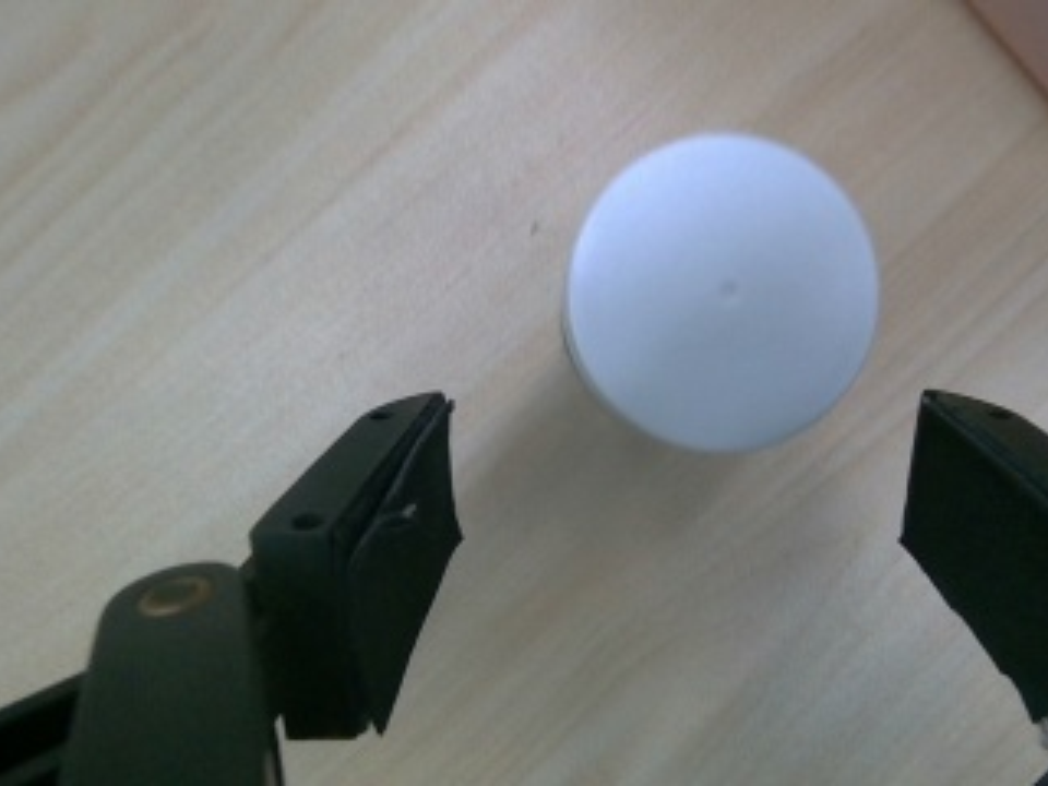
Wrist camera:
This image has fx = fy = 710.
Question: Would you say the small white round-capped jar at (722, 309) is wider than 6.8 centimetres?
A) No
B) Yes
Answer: A

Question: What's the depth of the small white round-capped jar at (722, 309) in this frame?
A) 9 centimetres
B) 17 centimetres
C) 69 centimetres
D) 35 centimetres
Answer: A

